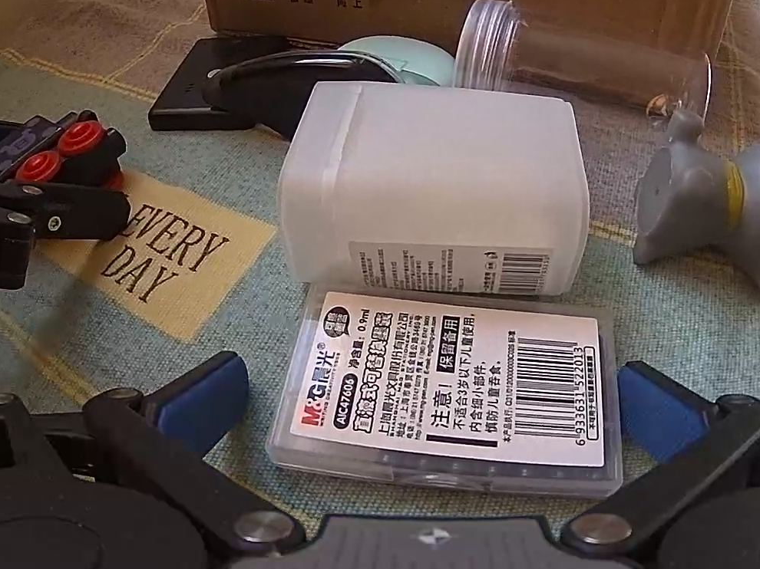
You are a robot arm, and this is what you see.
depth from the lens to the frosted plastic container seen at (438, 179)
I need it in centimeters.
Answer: 14.8 cm.
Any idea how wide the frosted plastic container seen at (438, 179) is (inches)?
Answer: Close to 3.2 in.
